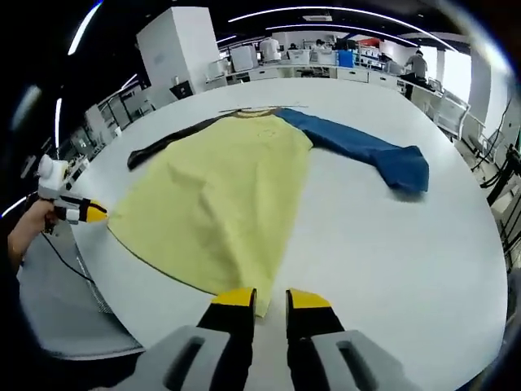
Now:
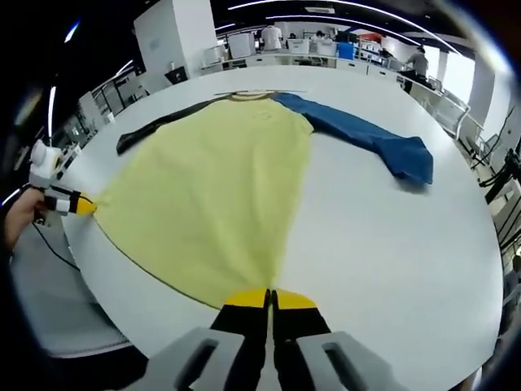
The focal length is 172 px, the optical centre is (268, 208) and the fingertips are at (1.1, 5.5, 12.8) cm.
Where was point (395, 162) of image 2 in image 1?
[390, 173]
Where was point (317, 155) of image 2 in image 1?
[316, 169]
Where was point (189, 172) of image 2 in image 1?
[198, 185]
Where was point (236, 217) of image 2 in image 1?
[242, 228]
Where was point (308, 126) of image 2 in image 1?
[308, 142]
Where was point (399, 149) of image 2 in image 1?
[395, 160]
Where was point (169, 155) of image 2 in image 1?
[180, 173]
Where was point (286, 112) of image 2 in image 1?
[288, 128]
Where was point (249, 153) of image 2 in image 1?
[254, 167]
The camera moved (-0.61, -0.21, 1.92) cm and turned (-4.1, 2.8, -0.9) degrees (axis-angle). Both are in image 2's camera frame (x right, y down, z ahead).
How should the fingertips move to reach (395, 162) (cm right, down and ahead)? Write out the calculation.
Same point in image 1: (390, 173)
Lens distortion: too large to triangulate
Depth ≈ 17.5 cm
Right of the camera ≈ 16.8 cm
Down from the camera ≈ -6.1 cm
From the fingertips = (right, down, depth) - fingertips = (16.8, -6.1, 17.5) - (1.1, 5.5, 12.8) = (15.7, -11.6, 4.7) cm
Would closing now pinch that exact spot? no
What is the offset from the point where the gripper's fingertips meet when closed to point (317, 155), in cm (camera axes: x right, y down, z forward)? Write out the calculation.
Same point in image 1: (316, 169)
Lens distortion: small
Corrected for the turn = (316, 169) rotated by (4.1, -2.8, 0.9) degrees = (309, 157)
Disparity in x = 309 - 317 = -8 px, too small to triangulate
Depth ≈ 19.5 cm
Right of the camera ≈ 6.0 cm
Down from the camera ≈ -6.4 cm
From the fingertips = (right, down, depth) - fingertips = (6.0, -6.4, 19.5) - (1.1, 5.5, 12.8) = (4.9, -11.9, 6.7) cm
Would closing now pinch that exact spot? no
